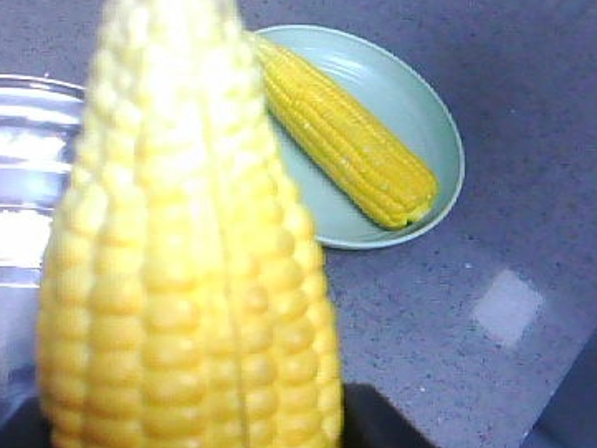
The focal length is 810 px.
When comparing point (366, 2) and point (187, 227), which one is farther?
point (366, 2)

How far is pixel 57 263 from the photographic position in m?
0.10

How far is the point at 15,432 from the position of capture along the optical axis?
0.10 meters

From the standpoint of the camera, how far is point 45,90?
0.38m

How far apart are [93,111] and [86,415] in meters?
0.04

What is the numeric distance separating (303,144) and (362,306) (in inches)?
4.69

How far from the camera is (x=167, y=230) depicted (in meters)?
0.09

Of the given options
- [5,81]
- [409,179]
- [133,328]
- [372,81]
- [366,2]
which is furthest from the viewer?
[366,2]

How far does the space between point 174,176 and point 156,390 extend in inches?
0.96

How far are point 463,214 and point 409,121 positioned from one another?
0.265 ft

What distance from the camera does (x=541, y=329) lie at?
58.9 cm

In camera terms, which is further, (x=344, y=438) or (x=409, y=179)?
(x=409, y=179)

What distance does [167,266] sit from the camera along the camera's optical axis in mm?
91

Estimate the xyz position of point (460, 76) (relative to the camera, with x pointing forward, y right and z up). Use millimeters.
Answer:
(702, 132, 121)

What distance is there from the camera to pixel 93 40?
60.4cm

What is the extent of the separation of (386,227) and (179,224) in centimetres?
47.5

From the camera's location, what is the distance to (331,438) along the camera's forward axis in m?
0.10

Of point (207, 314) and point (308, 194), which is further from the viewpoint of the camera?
point (308, 194)

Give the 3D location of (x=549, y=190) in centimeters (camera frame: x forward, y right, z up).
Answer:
(66.4, 19.2, 2.5)

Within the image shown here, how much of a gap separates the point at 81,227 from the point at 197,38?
26 mm

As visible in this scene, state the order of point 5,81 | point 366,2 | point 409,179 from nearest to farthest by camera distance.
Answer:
point 5,81
point 409,179
point 366,2

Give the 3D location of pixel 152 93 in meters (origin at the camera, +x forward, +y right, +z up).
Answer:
(0.093, -0.017, 0.015)

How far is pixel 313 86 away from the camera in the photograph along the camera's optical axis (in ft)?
1.87
